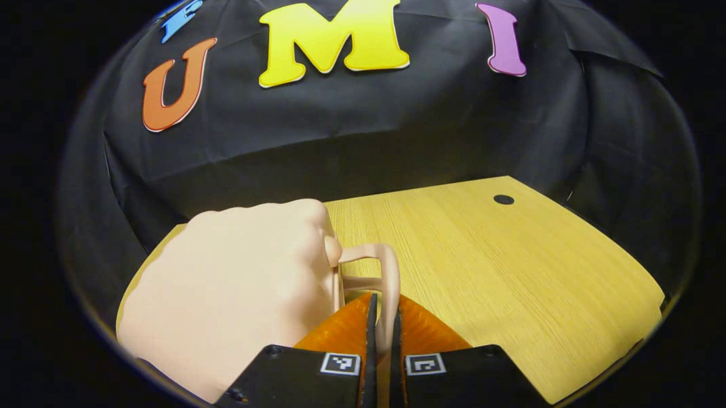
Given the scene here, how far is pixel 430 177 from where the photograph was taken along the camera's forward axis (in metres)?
0.464

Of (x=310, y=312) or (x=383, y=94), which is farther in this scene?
(x=383, y=94)

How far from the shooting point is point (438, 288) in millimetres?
248

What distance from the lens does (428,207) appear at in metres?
0.442

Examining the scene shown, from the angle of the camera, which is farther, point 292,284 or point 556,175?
point 556,175

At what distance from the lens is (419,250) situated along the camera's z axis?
0.326 meters

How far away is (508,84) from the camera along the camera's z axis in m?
0.359

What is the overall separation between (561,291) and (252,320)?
361 mm

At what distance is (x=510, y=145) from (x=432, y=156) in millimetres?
233

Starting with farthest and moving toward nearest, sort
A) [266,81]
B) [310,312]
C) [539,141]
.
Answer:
1. [539,141]
2. [266,81]
3. [310,312]

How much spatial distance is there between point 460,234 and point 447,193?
169 millimetres

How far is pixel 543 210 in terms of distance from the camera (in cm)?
36.9

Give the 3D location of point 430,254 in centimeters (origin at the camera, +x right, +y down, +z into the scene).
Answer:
(10.3, 9.0, 31.3)

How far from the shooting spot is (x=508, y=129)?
41.6cm

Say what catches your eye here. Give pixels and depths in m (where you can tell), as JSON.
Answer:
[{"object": "wooden table", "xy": [499, 264], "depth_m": 0.261}, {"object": "pale pink suitcase", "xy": [228, 291]}]

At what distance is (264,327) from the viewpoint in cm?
9.1

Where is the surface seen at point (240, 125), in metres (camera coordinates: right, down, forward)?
(-0.255, -0.180, 0.361)

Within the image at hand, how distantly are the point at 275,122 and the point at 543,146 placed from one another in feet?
2.292
